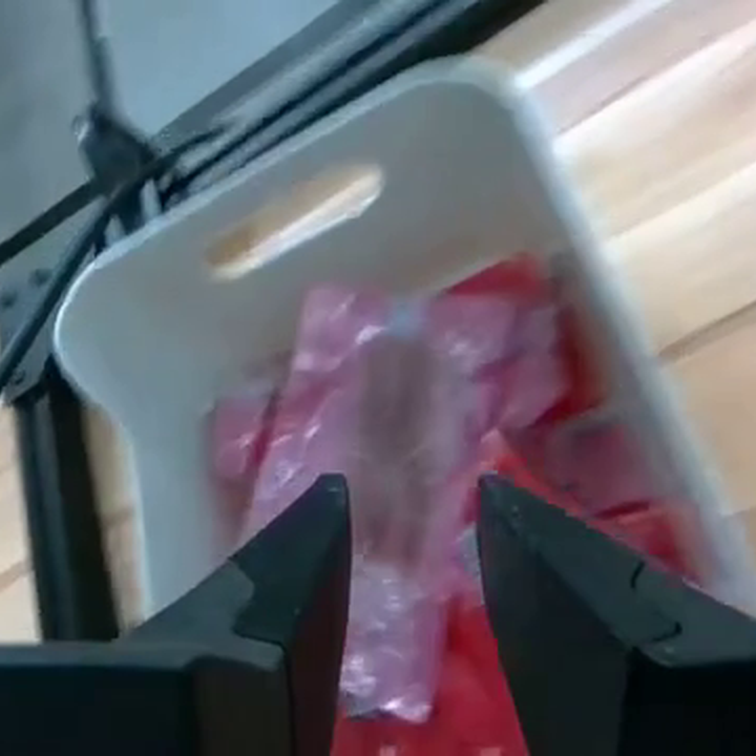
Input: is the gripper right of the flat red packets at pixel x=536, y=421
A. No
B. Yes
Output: A. No
